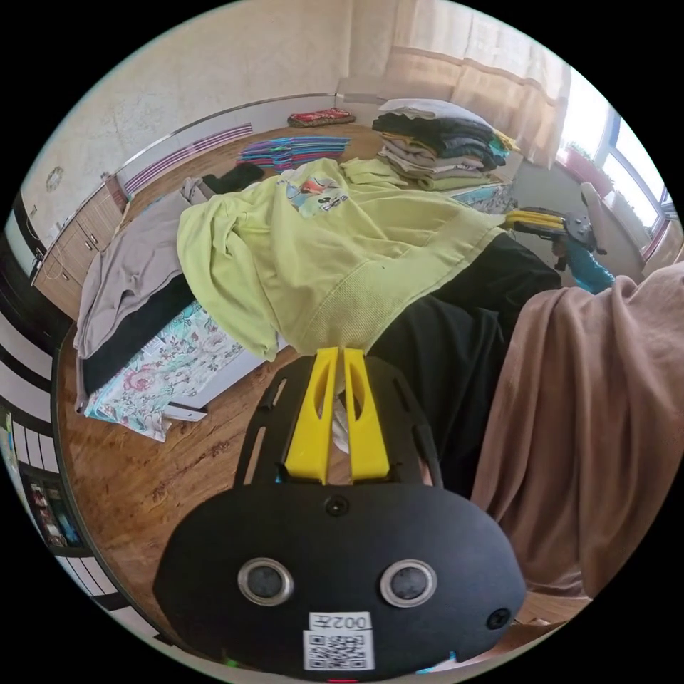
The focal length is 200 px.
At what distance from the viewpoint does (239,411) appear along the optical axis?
0.727m

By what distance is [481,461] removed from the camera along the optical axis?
0.402ft

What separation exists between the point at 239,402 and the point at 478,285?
85.7 cm

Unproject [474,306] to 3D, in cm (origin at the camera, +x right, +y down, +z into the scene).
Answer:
(17.1, -5.3, 23.0)

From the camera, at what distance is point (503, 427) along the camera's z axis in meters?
0.124

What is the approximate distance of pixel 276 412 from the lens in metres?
0.078

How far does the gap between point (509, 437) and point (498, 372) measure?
0.193 feet

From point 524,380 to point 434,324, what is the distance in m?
0.096

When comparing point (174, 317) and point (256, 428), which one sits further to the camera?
point (174, 317)

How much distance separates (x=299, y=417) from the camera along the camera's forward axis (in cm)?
7.7

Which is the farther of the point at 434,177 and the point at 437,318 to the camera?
the point at 434,177

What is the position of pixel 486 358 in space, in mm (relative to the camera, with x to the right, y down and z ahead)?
(127, 10, 153)

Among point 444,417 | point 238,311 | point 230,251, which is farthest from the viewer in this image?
point 238,311

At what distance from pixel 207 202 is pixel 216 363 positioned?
1.385ft

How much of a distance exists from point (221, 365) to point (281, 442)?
56.9cm

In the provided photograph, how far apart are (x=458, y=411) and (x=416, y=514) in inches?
4.58

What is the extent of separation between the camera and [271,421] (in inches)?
2.93

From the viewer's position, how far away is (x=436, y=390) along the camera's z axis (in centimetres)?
14.5

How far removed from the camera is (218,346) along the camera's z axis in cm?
45.1

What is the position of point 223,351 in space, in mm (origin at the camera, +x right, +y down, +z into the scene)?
(-327, 12, 483)

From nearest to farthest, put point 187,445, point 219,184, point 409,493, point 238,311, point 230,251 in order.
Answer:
point 409,493
point 230,251
point 238,311
point 219,184
point 187,445

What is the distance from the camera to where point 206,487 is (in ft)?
1.932

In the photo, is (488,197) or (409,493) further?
(488,197)
